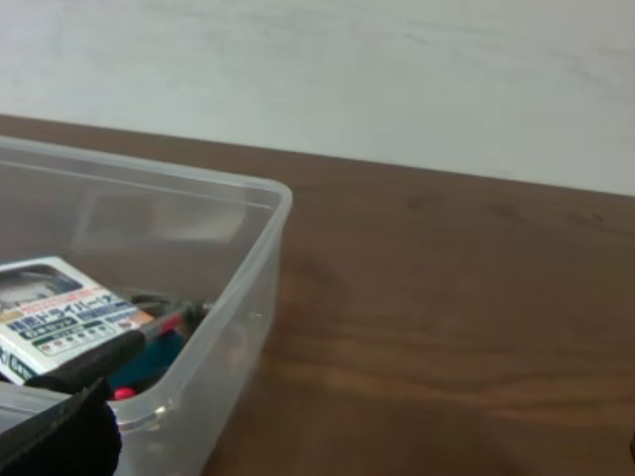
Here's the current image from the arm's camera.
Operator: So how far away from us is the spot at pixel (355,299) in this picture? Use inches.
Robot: 15.7 in.
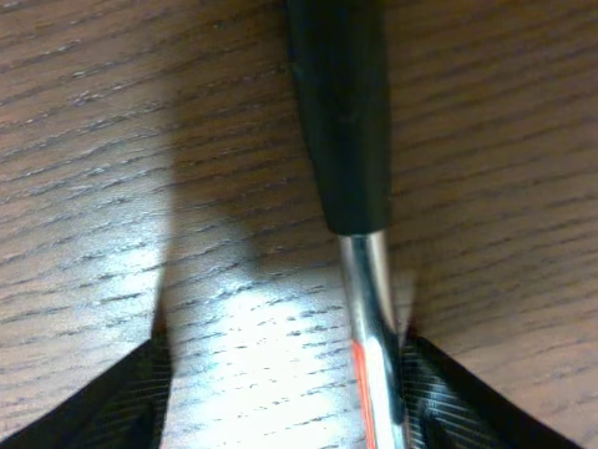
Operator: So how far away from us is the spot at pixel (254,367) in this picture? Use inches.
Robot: 3.8 in.
